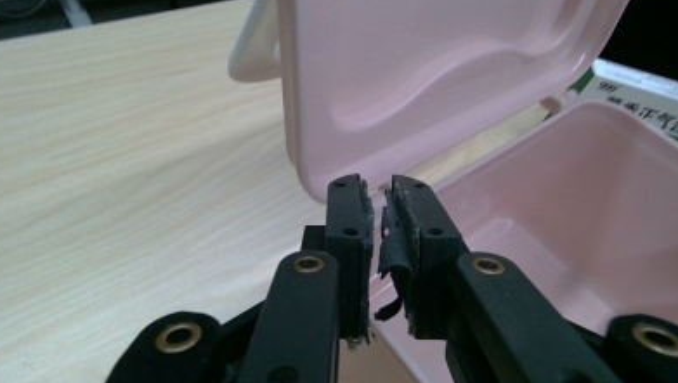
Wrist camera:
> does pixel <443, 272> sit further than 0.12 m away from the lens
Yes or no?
No
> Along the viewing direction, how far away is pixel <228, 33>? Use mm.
Approx. 429 mm
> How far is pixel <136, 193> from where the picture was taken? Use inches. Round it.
Approx. 11 in
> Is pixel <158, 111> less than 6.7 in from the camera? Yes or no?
No
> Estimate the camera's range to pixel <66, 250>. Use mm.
Approx. 252 mm
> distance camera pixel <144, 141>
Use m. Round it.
Approx. 0.32 m
